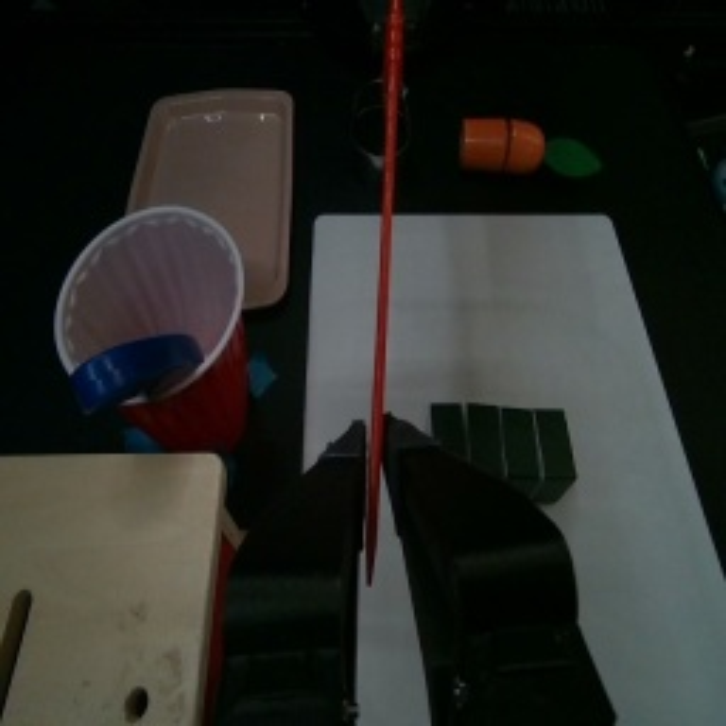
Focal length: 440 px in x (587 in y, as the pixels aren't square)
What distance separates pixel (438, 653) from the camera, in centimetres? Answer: Pixel (438, 653) sits about 9.9 cm away.
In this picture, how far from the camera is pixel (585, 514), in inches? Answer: I'd say 10.8 in.
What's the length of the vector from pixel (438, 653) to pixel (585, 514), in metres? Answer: Close to 0.215 m.
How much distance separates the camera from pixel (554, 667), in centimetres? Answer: The depth is 6.8 cm.
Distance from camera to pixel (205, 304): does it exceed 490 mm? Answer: No.
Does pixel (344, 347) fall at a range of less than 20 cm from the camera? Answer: No.
